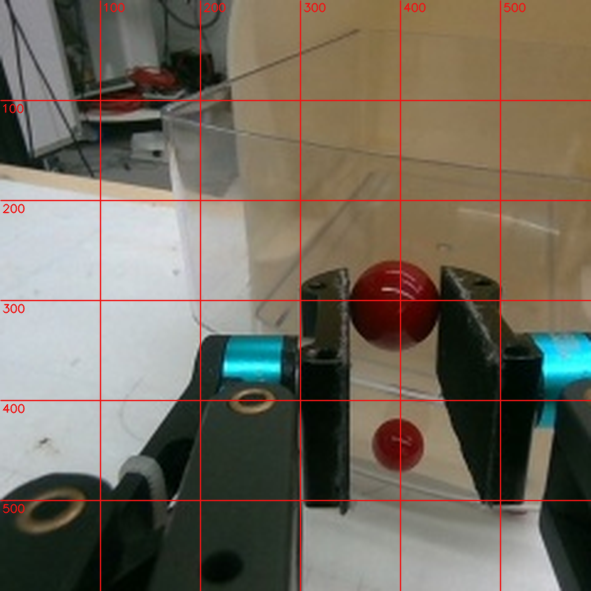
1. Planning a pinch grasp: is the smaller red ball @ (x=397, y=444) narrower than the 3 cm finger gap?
yes
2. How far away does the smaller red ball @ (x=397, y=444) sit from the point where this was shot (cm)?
17.4
